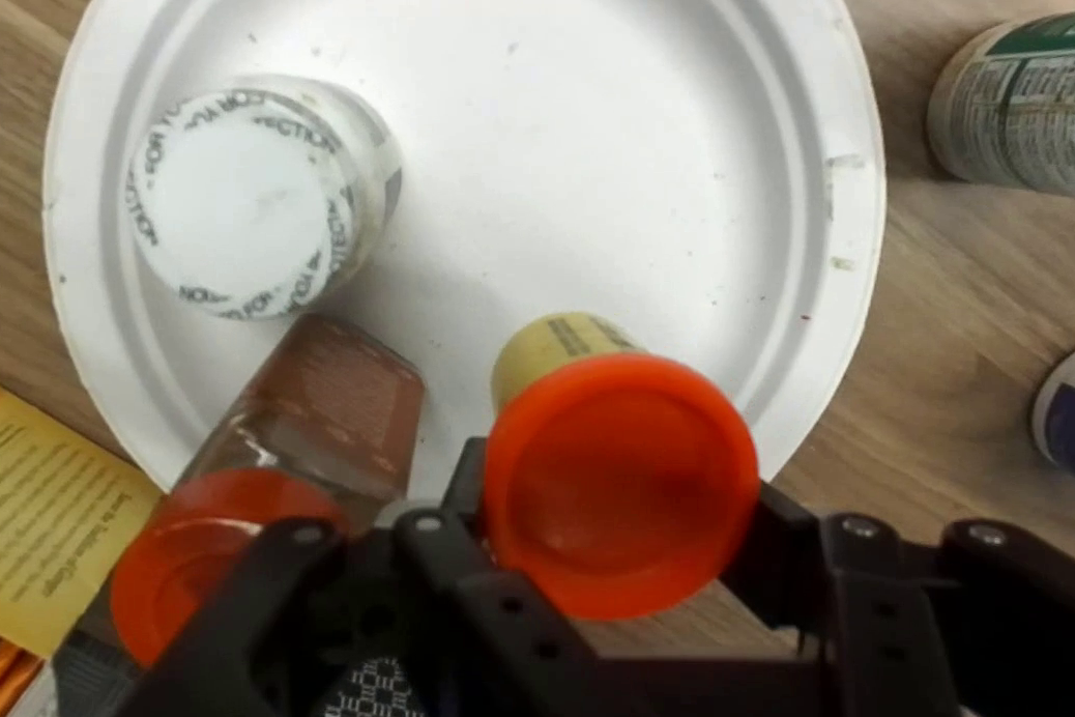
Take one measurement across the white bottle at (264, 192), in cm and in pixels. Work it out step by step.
Real span ~ 3.9 cm
Edges: (220, 86), (310, 304)
Span in pixels = sqrt((310 - 220)**2 + (304 - 86)**2) = 236 px
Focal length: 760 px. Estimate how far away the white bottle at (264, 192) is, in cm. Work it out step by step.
Depth = focal length * real span / span in pixels = 760 * 3.9 / 236 = 12.6 cm
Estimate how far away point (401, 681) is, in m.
0.21
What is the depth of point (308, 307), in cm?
22.5
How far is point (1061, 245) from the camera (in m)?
0.22
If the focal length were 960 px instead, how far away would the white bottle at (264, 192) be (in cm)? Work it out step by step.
Depth = focal length * real span / span in pixels = 960 * 3.9 / 236 = 15.9 cm
